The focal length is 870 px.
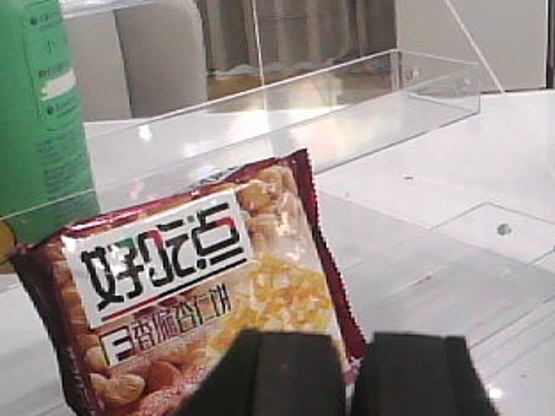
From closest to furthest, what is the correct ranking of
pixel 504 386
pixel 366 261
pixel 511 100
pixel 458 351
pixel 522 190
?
pixel 458 351 → pixel 504 386 → pixel 366 261 → pixel 522 190 → pixel 511 100

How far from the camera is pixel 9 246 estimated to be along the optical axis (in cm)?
37.2

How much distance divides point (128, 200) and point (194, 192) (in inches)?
1.27

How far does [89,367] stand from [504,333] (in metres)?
0.241

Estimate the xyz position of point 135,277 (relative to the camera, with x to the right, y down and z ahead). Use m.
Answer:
(-0.057, 0.028, 0.357)

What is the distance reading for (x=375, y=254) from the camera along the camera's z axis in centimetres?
59.0

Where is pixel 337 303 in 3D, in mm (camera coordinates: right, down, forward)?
(29, 47, 423)

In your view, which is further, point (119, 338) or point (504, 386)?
point (504, 386)

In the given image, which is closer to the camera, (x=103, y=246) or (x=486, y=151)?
(x=103, y=246)

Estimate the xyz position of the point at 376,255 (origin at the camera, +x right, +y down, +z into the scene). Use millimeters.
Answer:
(68, 33, 590)

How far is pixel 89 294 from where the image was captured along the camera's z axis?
0.347m

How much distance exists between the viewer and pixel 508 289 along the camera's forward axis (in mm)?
527

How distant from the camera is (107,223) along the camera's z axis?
1.173 ft

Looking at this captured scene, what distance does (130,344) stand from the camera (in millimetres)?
354

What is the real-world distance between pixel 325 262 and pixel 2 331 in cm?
23.5

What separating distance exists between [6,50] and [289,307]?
0.161 meters

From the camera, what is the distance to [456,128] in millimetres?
823

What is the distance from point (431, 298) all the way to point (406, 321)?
29 millimetres

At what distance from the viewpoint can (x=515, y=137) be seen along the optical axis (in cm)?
78.2

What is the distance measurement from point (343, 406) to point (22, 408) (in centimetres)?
40.3

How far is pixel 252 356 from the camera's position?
4.25 inches

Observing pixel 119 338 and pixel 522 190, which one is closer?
pixel 119 338

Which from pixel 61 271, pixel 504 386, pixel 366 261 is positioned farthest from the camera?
pixel 366 261
